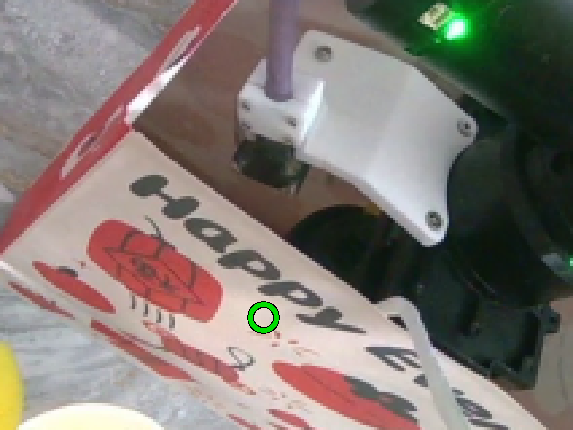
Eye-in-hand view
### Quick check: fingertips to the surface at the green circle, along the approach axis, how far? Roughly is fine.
0.09 m

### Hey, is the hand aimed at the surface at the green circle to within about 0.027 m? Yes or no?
no

